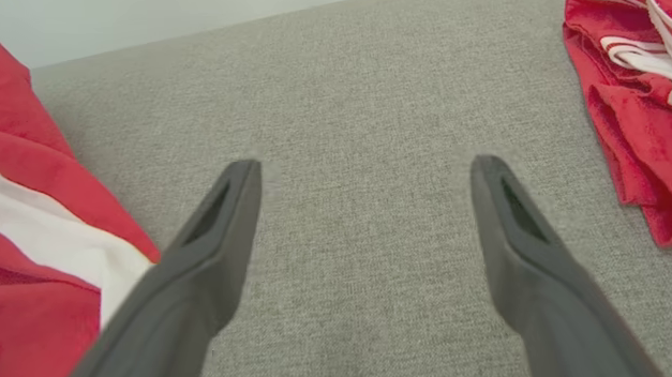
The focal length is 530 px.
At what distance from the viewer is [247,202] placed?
102 millimetres

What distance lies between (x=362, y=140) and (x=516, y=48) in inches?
4.39

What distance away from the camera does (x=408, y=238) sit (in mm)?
207

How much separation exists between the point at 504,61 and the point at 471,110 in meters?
0.051

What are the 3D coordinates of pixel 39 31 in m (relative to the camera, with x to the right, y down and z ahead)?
(-0.348, -0.186, 0.633)

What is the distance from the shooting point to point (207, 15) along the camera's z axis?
2.028 feet

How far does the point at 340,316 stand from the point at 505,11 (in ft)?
0.796

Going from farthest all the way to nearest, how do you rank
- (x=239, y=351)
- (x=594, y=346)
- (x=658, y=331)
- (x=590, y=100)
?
(x=590, y=100) → (x=239, y=351) → (x=658, y=331) → (x=594, y=346)

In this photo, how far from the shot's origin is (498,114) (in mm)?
248

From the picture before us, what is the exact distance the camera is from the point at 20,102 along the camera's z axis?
27.4cm

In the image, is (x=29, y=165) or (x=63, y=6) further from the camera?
(x=63, y=6)

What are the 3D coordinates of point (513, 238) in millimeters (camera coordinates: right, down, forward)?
(30, 8, 86)

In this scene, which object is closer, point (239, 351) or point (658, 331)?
point (658, 331)

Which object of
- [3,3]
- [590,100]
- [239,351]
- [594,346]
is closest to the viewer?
[594,346]

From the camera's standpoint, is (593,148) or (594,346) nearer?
(594,346)

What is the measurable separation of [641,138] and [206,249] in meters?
0.177

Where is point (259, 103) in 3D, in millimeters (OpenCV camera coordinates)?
(-43, -50, 305)

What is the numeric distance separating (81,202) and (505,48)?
23.0cm

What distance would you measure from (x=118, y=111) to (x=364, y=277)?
8.56 inches

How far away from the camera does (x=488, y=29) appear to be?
0.316m

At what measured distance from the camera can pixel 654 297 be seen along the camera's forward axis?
167 millimetres

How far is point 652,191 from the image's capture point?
185mm

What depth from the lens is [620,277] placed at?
0.175 m
